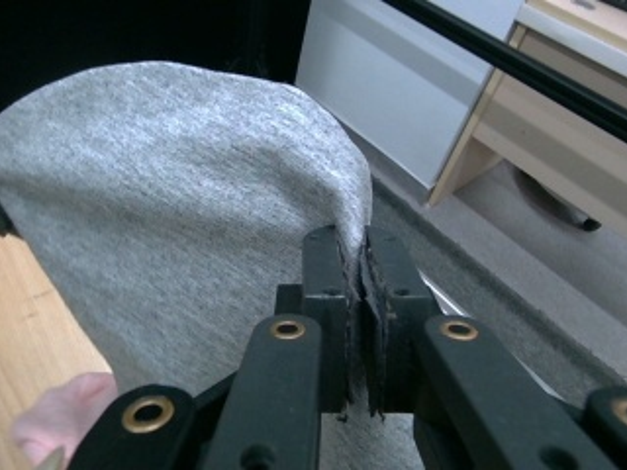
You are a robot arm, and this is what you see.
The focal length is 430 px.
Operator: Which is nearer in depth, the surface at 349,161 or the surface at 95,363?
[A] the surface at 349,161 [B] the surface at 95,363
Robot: A
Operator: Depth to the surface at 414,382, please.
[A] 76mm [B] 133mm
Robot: A
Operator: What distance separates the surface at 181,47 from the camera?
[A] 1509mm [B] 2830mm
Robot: A
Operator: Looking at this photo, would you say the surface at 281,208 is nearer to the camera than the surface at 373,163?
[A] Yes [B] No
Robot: A
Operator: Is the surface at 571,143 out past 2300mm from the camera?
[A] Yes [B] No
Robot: B
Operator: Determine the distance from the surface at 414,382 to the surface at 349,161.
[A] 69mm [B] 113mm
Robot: A
